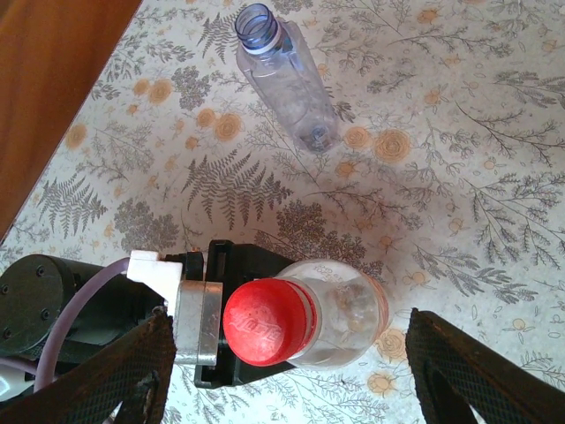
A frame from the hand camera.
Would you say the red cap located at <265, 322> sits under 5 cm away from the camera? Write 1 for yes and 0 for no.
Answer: 0
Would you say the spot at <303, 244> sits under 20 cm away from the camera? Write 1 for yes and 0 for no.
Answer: 0
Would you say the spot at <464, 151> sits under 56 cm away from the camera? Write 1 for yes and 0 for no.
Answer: 1
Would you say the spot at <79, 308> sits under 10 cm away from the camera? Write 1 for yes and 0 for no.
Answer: 0
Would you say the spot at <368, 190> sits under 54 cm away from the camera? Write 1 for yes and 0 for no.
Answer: 1
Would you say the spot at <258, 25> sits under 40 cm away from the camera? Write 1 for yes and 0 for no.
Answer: 1
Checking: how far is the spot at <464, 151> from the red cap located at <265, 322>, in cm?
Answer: 31
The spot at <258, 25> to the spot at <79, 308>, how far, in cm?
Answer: 22
